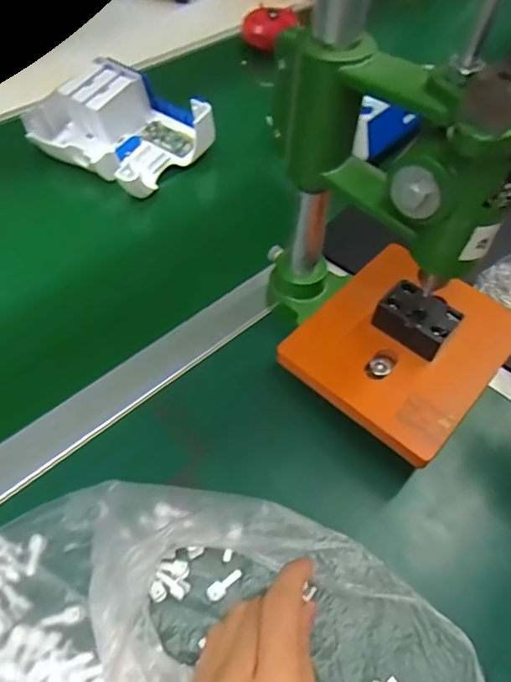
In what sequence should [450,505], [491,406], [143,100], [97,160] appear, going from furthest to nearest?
[143,100], [97,160], [491,406], [450,505]

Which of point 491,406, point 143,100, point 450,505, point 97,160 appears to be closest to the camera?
point 450,505

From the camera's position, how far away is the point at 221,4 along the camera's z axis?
0.912 m

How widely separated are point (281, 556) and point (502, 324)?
0.839 ft

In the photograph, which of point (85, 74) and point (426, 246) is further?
point (85, 74)

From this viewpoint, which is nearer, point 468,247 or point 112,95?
point 468,247

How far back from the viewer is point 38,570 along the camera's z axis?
12.11 inches

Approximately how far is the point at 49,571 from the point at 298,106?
32.1 centimetres

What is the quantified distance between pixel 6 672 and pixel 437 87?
1.250 feet

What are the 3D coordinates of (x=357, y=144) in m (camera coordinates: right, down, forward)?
(0.109, -0.210, 0.535)

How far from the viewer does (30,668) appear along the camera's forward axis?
0.280 m

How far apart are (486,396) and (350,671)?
0.233 m

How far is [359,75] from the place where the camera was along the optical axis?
267 millimetres

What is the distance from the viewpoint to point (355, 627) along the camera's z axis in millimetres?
307

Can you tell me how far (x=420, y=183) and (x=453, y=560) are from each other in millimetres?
245

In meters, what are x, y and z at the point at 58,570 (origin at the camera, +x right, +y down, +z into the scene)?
(-0.120, 0.140, 0.305)

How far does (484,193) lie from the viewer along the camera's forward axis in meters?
0.252

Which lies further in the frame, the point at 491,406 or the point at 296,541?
the point at 491,406

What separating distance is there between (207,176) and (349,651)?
522 mm

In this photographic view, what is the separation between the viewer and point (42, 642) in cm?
29.0

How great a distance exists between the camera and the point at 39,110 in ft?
1.875

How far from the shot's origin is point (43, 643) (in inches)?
11.39

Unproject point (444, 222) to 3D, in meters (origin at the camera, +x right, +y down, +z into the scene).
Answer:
(0.106, -0.066, 0.281)
